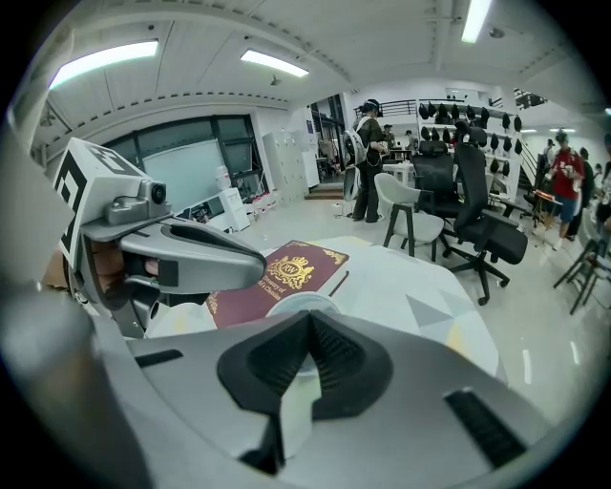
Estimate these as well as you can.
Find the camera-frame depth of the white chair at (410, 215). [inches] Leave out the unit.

29.3

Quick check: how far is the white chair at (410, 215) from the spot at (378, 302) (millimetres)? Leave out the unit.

765

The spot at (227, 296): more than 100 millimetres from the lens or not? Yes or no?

Yes

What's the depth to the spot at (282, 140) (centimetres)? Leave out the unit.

293.6

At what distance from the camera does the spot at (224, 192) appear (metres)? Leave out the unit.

2.357

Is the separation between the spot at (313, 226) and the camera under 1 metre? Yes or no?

No

